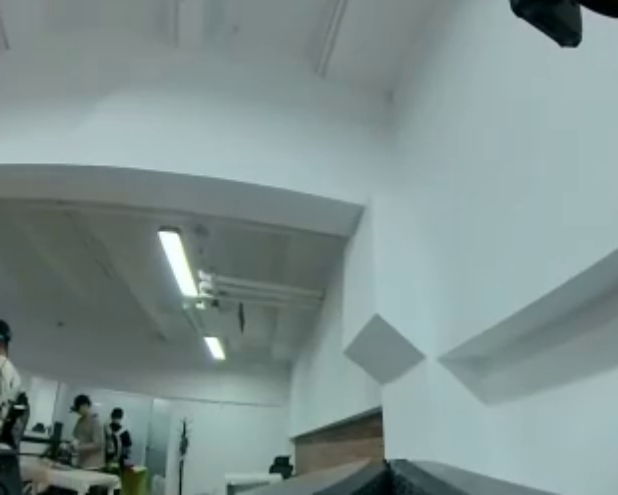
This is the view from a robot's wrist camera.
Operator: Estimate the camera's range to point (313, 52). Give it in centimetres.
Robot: roughly 199cm
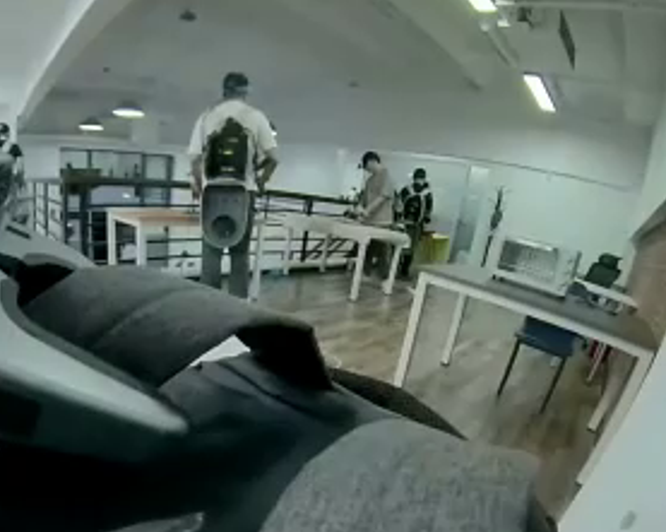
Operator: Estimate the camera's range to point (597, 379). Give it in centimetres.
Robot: roughly 294cm
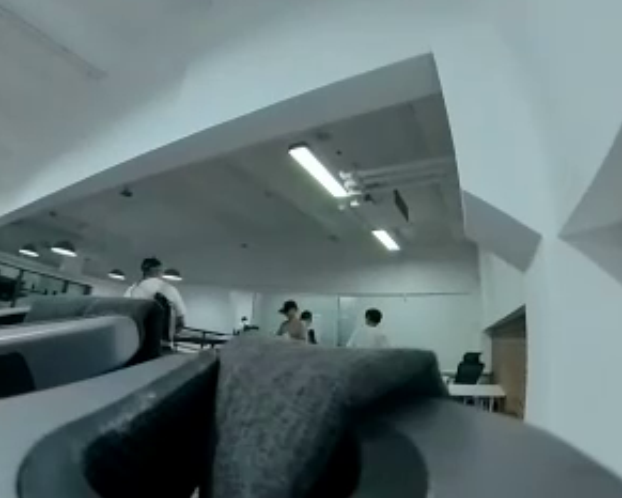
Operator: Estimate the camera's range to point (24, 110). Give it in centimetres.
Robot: roughly 304cm
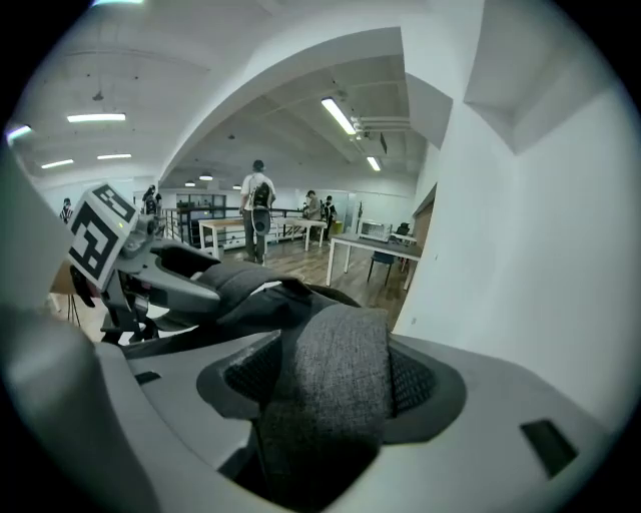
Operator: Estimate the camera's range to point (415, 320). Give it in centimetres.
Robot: roughly 47cm
